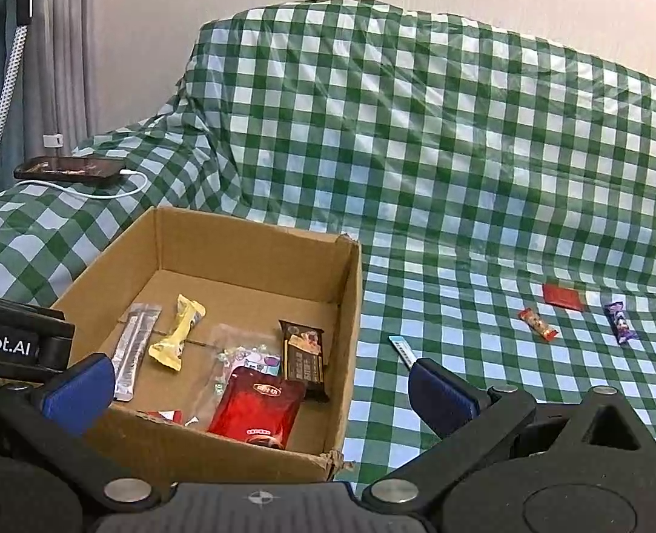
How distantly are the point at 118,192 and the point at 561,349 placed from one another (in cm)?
68.6

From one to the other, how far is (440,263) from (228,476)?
0.589 meters

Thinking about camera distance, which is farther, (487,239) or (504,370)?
(487,239)

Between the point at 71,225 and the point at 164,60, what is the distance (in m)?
0.706

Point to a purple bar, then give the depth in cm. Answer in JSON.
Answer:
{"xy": [621, 323], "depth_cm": 66.0}

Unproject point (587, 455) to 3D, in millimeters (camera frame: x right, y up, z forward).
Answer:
(45, -31, 63)

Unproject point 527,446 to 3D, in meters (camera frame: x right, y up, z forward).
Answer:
(0.043, -0.037, 0.083)

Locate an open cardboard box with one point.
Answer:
[349,307]

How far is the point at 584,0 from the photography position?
74.0 centimetres

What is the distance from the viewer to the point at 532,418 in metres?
0.085

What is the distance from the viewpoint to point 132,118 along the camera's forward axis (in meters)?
1.081

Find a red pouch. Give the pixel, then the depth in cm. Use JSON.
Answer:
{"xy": [258, 407], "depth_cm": 41.4}

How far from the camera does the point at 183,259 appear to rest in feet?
1.994

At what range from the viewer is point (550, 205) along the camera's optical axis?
2.533ft

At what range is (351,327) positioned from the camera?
440 millimetres

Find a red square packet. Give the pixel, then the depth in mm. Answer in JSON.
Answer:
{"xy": [562, 297], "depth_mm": 743}

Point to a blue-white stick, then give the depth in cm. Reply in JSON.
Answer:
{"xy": [403, 350], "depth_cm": 59.2}

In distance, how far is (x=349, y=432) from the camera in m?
0.465

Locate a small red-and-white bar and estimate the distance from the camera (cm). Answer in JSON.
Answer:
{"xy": [538, 324], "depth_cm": 65.9}

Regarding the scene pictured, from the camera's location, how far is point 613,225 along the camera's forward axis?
2.488 feet

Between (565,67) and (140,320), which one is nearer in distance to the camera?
(140,320)

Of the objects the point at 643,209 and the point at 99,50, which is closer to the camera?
the point at 643,209

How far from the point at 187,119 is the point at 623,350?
2.884ft
